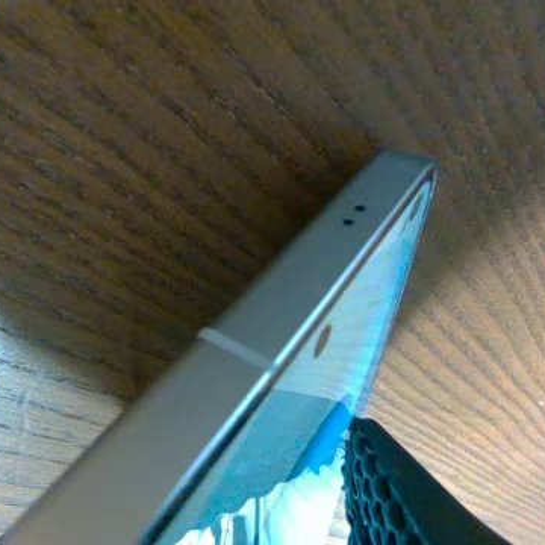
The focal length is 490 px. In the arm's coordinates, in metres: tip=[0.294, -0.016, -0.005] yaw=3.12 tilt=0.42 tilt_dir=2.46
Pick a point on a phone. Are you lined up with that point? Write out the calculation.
Phone: pixel (214, 421)
Going straight down, the gripper lands at: (235, 417)
Gap right in the image ≈ -0.011 m
Gap up in the image ≈ 0.047 m
Image right, in the arm's axes = (cos(yaw), sin(yaw)) = (cos(3.12), sin(3.12)) = (-1.000, 0.022)
Image up, in the arm's axes = (-sin(yaw), cos(yaw)) = (-0.022, -1.000)
Move = gap right × image right + gap up × image up = -0.011 × (-1.000, 0.022) + 0.047 × (-0.022, -1.000) = (0.010, -0.047) m
New position = tip + move = (0.294, -0.016) + (0.010, -0.047) = (0.304, -0.063) m
Length of the move = √(0.010² + (-0.047)²) = 0.048 m
Lined up (within 0.02 m)? 0.048 ≥ 0.02, so no
